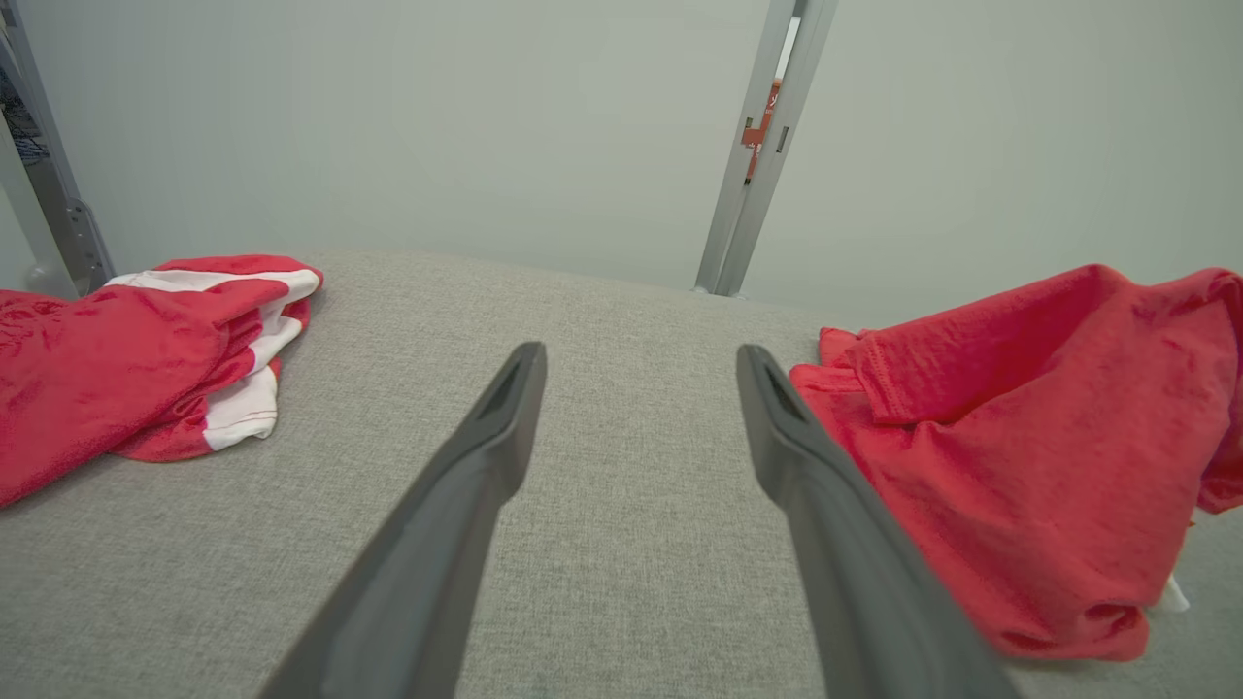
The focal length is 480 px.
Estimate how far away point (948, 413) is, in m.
0.25
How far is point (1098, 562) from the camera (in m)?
0.17
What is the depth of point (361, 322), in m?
0.32
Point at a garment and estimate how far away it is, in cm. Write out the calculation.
Location: (1029, 414)
Endpoints: (1016, 289), (1016, 654)
Size in pixels = 654 - 289 = 365 px
Real size ≈ 16.1 cm
Distance from the camera = focal length · real size / size in pixels = 480 · 16.1 / 365 = 21.2 cm
